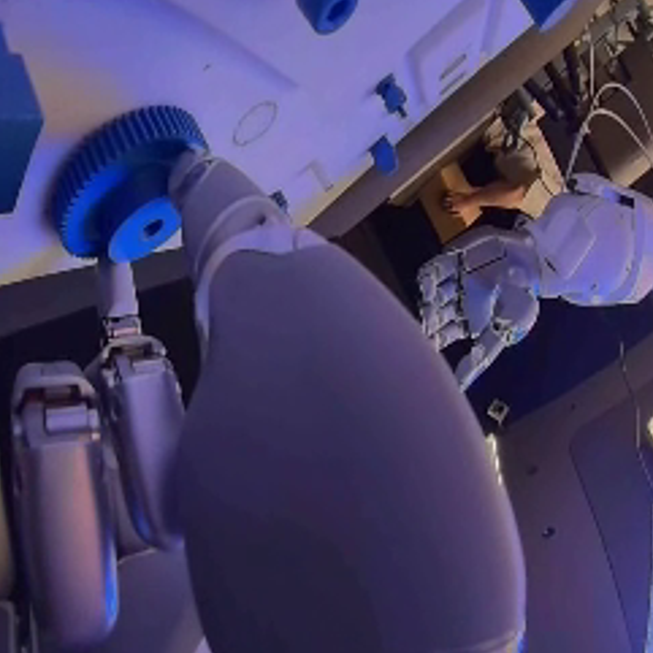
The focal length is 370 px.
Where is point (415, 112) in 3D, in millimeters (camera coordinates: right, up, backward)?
(85, 147, -304)

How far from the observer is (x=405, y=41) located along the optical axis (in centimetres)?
17.5

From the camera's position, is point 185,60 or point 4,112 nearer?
point 4,112

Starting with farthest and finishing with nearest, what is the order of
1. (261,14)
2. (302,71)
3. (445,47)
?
(445,47) > (302,71) > (261,14)

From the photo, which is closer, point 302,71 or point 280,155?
point 302,71

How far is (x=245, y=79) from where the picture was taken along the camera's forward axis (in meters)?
0.119

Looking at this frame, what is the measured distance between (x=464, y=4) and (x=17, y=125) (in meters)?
0.221

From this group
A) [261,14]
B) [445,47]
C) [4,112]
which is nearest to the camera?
[4,112]

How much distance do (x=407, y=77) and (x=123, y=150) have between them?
0.196 meters

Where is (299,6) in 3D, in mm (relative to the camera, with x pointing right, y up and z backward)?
(-3, 58, -72)

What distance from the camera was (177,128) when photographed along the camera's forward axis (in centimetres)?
10.2

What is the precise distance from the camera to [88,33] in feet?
0.196

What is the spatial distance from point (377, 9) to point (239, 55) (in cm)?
5.6

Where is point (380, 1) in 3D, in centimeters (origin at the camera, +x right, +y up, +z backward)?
(2.5, 9.2, -11.5)

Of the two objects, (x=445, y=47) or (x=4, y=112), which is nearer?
(x=4, y=112)

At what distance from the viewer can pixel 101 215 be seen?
0.102m

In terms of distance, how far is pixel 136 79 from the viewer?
83mm

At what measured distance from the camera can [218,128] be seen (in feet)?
0.434

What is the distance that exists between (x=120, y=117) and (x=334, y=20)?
0.214 feet

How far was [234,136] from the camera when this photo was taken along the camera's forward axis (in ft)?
0.480

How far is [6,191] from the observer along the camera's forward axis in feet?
0.153

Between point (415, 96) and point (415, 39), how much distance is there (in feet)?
0.279

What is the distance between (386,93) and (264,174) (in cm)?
8.4
